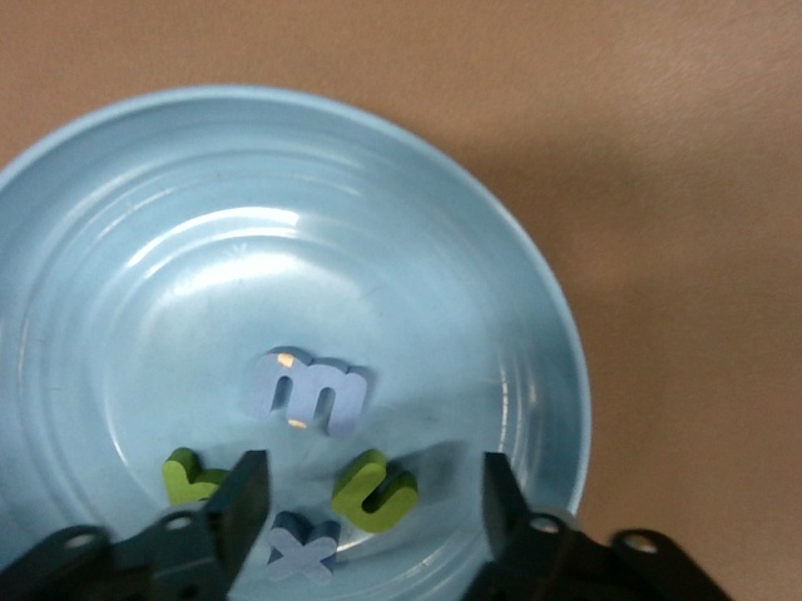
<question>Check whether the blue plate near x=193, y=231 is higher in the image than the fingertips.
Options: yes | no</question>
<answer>yes</answer>
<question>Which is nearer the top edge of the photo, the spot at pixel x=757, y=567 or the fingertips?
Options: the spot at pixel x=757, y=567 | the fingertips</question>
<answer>the fingertips</answer>
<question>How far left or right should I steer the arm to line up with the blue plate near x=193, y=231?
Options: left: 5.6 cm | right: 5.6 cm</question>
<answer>left: 5.6 cm</answer>
